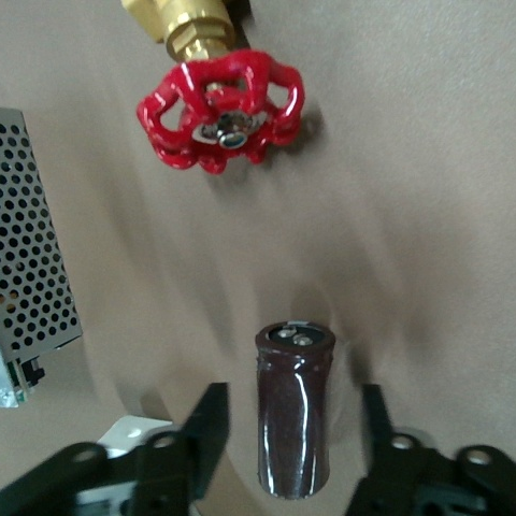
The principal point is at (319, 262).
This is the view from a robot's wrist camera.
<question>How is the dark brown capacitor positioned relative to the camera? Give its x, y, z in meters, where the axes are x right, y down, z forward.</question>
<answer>-0.010, 0.054, 0.149</answer>
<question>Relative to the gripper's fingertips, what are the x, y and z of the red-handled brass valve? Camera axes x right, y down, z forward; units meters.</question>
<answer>-0.017, -0.104, -0.049</answer>
